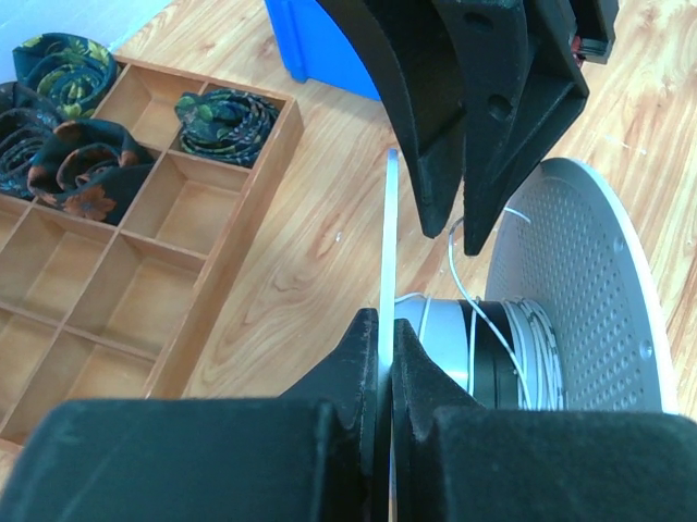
Operator: i need the depth for pixel (242,344)
[meters] Number only.
Robot: 0.40
Operator: Is pixel (381,90) set back farther from the camera than pixel (338,375)? (yes/no)
Robot: Yes
Operator: Depth check: which is nearer the camera, pixel (371,156) or pixel (475,321)?
Robot: pixel (475,321)
Operator: Under 0.2 metres from the camera, pixel (183,276)? (yes/no)
Robot: No
Operator: What is the depth value of pixel (221,151) in meters? Number only.
Robot: 0.42
Operator: Work out how far pixel (381,90) is from pixel (242,344). [meters] Number only.
Robot: 0.29
